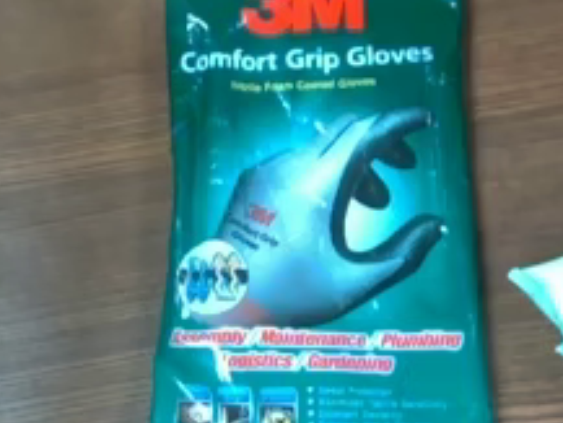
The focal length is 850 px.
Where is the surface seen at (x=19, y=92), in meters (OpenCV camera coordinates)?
(-0.131, -0.060, 0.407)

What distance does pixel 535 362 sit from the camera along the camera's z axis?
358mm

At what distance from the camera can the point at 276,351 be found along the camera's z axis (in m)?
0.345

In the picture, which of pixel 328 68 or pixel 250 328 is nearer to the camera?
pixel 250 328

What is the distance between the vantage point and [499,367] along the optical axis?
0.358m

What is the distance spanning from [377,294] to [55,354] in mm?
143

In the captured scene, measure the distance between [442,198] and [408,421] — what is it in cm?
9.3

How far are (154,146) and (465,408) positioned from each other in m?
0.178

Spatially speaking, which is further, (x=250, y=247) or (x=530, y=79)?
(x=530, y=79)

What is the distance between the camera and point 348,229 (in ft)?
1.186

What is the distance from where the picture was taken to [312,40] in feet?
1.275

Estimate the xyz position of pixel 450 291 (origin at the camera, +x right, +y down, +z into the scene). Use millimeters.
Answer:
(67, 32, 353)

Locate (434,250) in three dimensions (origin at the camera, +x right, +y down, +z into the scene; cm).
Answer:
(6.1, 1.6, 35.8)

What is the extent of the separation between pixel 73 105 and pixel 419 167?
6.54 inches

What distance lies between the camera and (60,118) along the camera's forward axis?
1.320 feet

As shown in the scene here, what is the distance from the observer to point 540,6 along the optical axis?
0.405 meters

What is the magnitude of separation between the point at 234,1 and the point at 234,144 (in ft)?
0.236

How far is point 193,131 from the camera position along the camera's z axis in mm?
377

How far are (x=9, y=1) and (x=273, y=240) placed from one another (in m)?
0.194

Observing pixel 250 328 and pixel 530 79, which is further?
pixel 530 79

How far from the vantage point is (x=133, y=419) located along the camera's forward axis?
359mm
